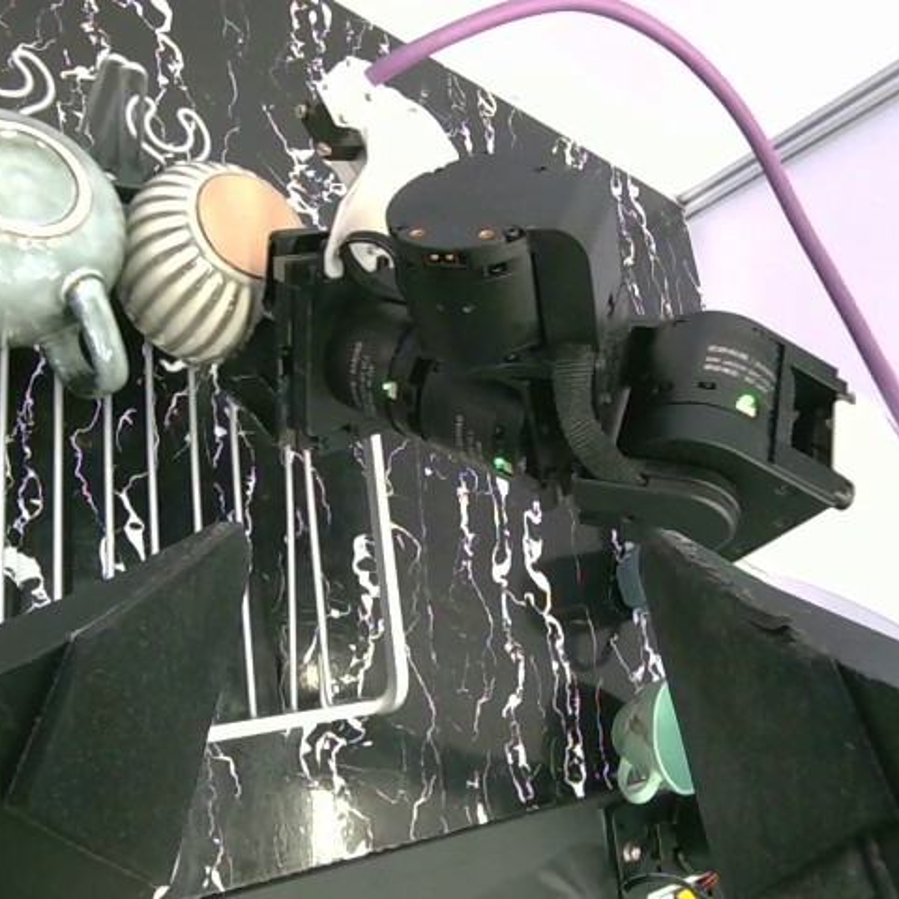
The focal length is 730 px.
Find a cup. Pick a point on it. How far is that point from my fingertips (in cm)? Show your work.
Where the fingertips would meet: at (444, 551), depth ≈ 14.9 cm
Cup: at (645, 735), depth ≈ 57.5 cm
Forward = object depth - fingertip depth = 57.5 - 14.9 = 42.6 cm
Right of the fingertips ≈ 15.3 cm
Down from the fingertips ≈ 20.1 cm
Distance = sqrt(forward^2 + right^2 + down^2) = sqrt(42.6^2 + 15.3^2 + 20.1^2) = 49.5 cm
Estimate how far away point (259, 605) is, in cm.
45.3
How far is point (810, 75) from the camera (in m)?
0.861
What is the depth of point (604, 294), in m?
0.234
